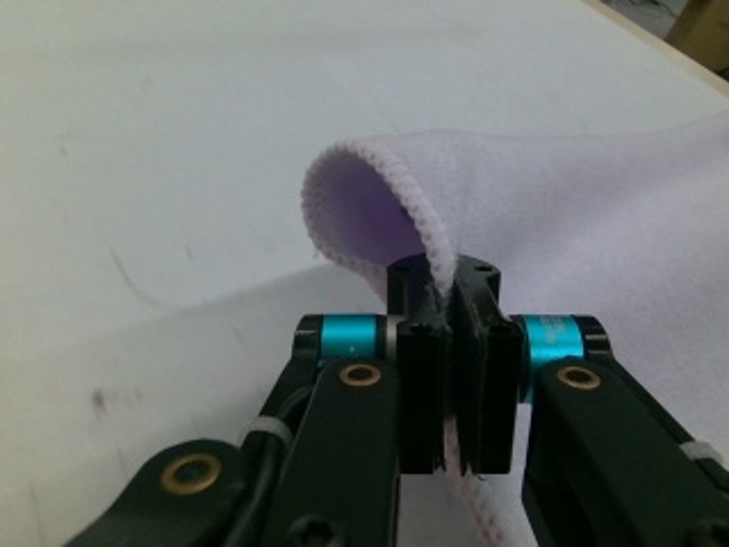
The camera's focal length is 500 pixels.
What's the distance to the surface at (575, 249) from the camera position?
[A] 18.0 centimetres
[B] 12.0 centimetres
[A] 18.0 centimetres

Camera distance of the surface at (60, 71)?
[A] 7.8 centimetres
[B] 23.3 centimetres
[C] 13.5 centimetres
[B] 23.3 centimetres

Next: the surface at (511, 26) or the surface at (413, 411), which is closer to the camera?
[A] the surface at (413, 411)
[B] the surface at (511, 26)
[A] the surface at (413, 411)

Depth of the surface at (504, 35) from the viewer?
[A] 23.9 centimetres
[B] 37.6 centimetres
[B] 37.6 centimetres

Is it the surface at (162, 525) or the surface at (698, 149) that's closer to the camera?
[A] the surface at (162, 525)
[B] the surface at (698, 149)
[A] the surface at (162, 525)

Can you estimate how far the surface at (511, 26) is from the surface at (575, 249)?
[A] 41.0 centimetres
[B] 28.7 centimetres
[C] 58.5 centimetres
[B] 28.7 centimetres

